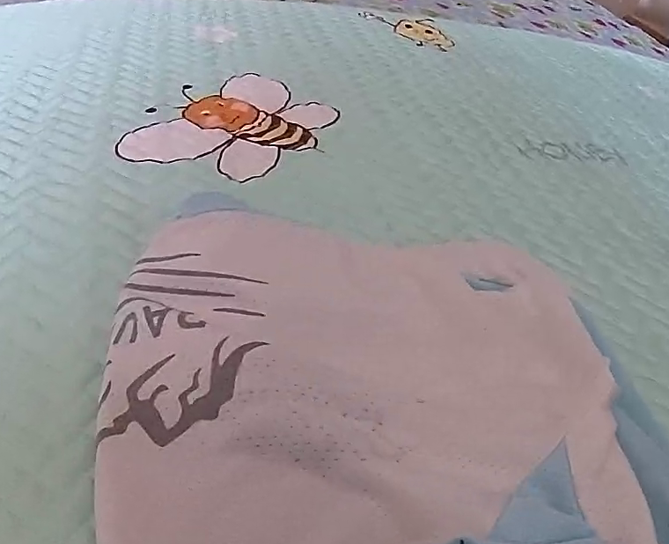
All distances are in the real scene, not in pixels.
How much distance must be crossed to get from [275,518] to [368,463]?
0.118 feet

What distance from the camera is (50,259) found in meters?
0.324

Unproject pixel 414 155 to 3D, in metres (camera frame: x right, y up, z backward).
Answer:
(0.056, 0.087, -0.476)

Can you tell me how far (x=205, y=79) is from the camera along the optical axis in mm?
541

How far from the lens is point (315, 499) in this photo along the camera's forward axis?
19.0 cm

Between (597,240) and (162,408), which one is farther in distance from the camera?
(597,240)

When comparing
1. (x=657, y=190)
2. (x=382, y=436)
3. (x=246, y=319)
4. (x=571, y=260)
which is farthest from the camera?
(x=657, y=190)

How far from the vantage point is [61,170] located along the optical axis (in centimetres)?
39.7

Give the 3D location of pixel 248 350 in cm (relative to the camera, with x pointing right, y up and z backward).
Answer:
(-3.2, -2.8, -23.9)

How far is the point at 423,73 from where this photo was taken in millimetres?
639

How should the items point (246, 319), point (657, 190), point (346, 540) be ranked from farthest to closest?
point (657, 190) → point (246, 319) → point (346, 540)

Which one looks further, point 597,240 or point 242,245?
point 597,240

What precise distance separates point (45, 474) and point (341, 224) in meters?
0.221

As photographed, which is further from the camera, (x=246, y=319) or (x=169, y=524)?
(x=246, y=319)

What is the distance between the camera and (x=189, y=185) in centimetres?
39.6

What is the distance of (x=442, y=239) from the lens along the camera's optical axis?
384 mm

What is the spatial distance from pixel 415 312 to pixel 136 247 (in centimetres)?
16.1

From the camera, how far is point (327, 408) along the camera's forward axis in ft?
0.712

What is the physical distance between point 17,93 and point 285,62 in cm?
24.6

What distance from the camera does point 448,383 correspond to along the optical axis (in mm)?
237

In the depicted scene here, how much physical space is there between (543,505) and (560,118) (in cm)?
49.9

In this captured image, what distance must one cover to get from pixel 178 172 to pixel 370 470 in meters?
0.266

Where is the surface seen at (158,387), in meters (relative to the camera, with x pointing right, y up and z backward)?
(-0.065, -0.040, -0.230)
